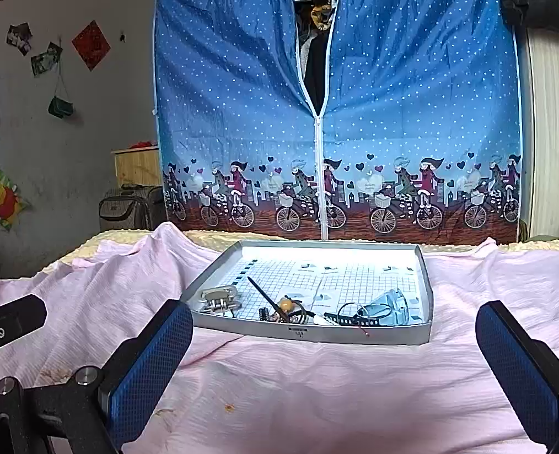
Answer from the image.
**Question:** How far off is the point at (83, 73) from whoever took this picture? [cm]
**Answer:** around 212.2 cm

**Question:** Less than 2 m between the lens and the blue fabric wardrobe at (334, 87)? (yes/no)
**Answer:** yes

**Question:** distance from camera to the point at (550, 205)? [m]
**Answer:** around 1.034 m

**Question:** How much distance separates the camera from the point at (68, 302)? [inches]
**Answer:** around 17.7 in

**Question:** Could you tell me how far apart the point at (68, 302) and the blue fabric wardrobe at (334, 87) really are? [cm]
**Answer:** around 109.7 cm

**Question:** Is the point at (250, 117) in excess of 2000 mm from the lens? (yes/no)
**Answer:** no

